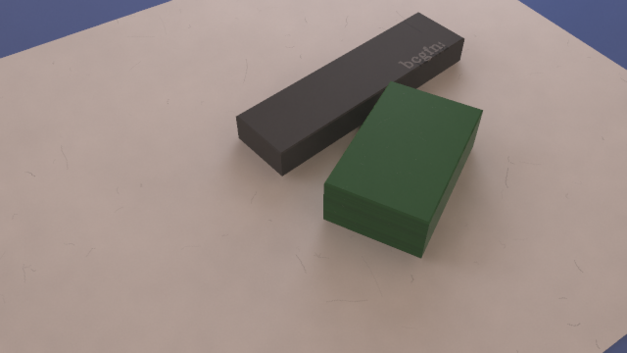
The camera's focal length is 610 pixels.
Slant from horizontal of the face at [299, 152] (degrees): 90
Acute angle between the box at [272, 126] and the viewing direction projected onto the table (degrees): 49
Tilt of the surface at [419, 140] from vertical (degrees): 90
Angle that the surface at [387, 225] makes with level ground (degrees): 90
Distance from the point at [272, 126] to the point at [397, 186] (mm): 87
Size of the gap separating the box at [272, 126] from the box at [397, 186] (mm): 6
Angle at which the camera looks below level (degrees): 49
